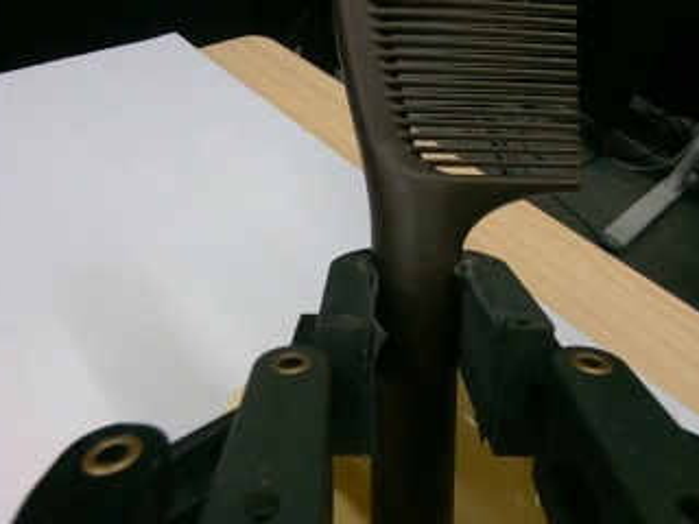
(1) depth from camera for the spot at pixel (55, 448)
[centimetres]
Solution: Maybe 20.7 centimetres.
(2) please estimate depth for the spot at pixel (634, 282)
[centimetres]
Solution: 31.3 centimetres, roughly.
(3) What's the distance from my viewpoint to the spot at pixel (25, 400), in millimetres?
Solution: I'd estimate 220 millimetres.
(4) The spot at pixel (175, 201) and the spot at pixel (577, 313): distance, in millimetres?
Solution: My estimate is 265 millimetres.
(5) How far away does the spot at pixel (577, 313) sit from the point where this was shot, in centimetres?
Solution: Its depth is about 29.0 centimetres.
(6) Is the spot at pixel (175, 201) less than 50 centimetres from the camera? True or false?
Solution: true
